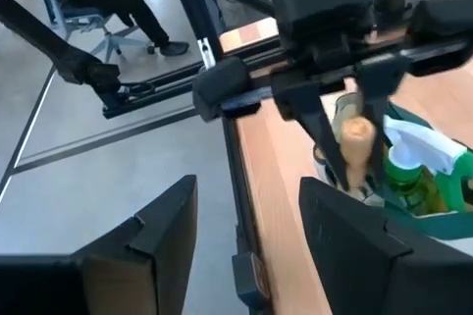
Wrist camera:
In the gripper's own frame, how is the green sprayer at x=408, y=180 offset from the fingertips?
152 millimetres right / 77 millimetres down / 150 millimetres forward
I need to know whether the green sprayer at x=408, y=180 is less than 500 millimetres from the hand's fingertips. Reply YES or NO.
YES
